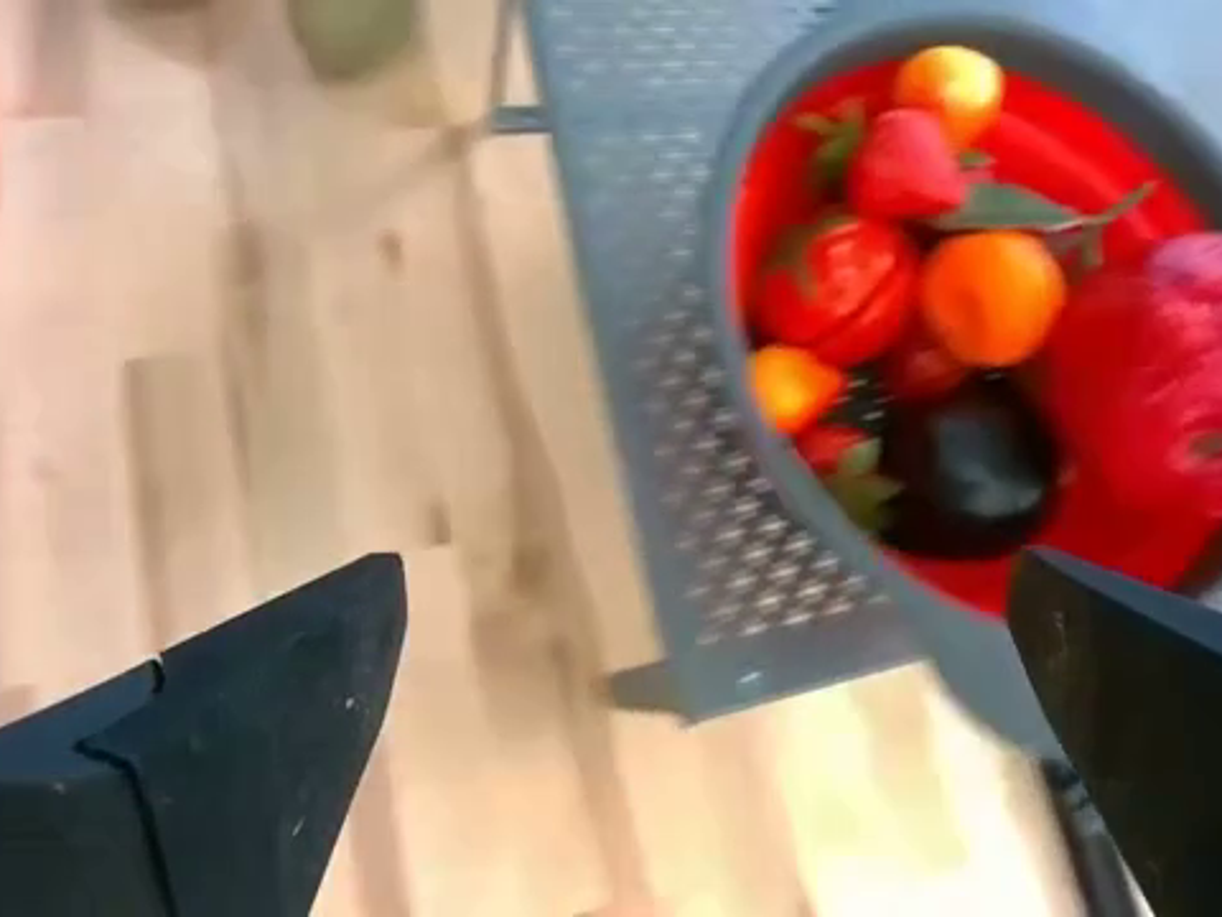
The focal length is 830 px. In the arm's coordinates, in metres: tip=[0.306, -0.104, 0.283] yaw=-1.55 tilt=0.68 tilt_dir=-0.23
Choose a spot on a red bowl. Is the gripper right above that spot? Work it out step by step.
Red bowl: at (1075, 154)
Going straight down, the gripper lands at: (549, 678)
Offset right in the image ≈ 0.160 m
Offset up in the image ≈ 0.168 m
Image right, in the arm's axes = (cos(yaw), sin(yaw)) = (cos(-1.55), sin(-1.55)) = (0.021, -1.000)
Image up, in the arm's axes = (-sin(yaw), cos(yaw)) = (1.000, 0.021)
Move = offset right · image right + offset up · image up = 0.160 · (0.021, -1.000) + 0.168 · (1.000, 0.021) = (0.171, -0.156) m
New position = tip + move = (0.306, -0.104) + (0.171, -0.156) = (0.477, -0.260) m
Distance to move = √(0.171² + (-0.156)²) = 0.231 m
Lined up (within 0.02 m)? 0.231 ≥ 0.02, so no
